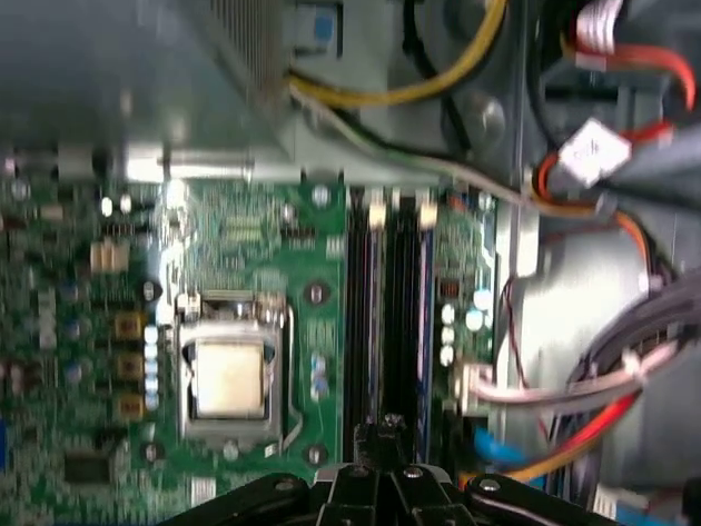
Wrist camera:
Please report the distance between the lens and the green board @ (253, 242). Measured from the camera, the green board @ (253, 242) is 7.8 inches away.
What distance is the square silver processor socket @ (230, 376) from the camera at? The depth of the square silver processor socket @ (230, 376) is 7.7 inches.
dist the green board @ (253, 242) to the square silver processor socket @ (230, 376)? In the real scene, the green board @ (253, 242) and the square silver processor socket @ (230, 376) are separated by 2.4 inches, point to point.
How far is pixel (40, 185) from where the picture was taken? The camera sees pixel (40, 185) at a depth of 7.7 inches.
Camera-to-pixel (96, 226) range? Pixel (96, 226) lies at roughly 7.7 inches from the camera.
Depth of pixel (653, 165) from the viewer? Seen from the camera, pixel (653, 165) lies at a depth of 4.6 inches.
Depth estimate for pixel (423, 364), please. The distance from the camera to pixel (423, 364) is 7.2 inches.
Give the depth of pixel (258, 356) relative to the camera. In this image, the depth of pixel (258, 356) is roughly 7.7 inches.
